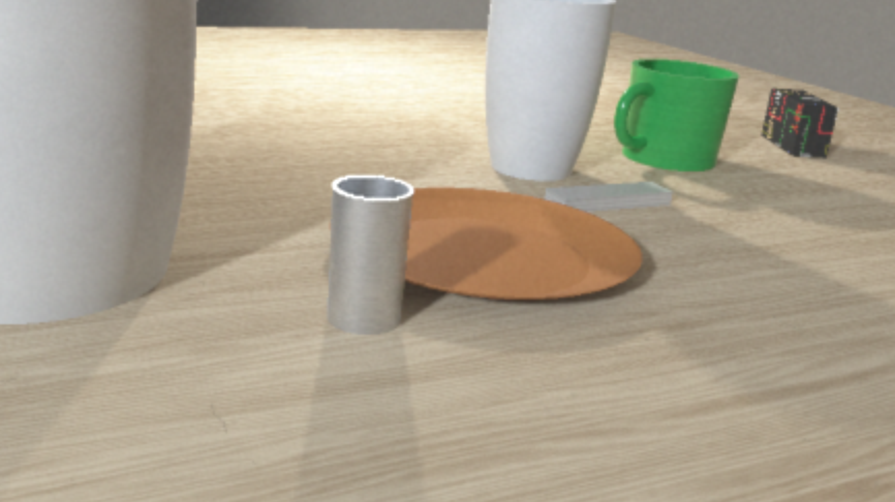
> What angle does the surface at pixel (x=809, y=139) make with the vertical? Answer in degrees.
0
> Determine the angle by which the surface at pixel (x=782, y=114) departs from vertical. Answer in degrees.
0
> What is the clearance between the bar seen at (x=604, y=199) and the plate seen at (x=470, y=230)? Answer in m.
0.022
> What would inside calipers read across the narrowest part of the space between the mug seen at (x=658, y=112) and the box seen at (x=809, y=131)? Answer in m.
0.084
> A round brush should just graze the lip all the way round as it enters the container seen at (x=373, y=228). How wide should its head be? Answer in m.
0.034
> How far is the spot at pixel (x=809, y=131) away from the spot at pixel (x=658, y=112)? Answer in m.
0.169
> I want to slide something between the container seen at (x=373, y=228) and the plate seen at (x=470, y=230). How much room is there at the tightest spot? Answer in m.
0.009
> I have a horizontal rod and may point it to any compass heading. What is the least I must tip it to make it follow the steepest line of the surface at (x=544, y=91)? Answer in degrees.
85
